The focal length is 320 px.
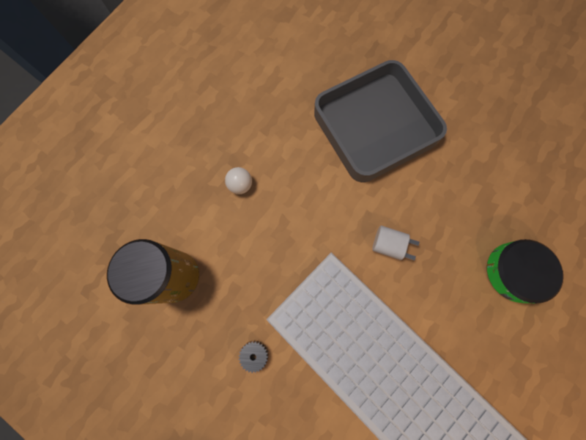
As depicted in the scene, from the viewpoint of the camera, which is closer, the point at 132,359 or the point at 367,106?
the point at 132,359

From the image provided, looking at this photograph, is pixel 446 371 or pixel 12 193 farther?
pixel 12 193

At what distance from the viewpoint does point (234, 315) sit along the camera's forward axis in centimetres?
44.6

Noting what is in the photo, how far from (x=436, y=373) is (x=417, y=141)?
0.336m

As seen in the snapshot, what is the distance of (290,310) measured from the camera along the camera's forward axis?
1.410 ft

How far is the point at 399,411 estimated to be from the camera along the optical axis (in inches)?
15.72

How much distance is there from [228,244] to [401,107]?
0.353 m

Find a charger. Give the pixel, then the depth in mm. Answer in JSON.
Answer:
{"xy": [393, 243], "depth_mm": 440}

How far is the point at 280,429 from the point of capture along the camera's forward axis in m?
0.412

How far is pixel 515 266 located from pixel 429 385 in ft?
0.633

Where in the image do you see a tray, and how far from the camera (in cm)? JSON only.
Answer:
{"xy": [378, 120], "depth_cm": 50.9}

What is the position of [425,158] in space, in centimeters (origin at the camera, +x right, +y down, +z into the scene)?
(20.9, -9.6, 49.5)

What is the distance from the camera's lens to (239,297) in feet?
1.483

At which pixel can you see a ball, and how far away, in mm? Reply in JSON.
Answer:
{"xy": [238, 180], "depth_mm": 453}

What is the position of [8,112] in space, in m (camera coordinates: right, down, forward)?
(-1.237, -0.467, 1.370)

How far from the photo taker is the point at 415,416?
39.8 centimetres

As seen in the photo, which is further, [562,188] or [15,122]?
[15,122]

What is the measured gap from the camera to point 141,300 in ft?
1.137

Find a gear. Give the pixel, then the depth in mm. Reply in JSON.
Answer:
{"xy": [250, 361], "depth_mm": 415}

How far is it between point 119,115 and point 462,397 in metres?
0.656

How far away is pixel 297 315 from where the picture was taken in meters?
0.431
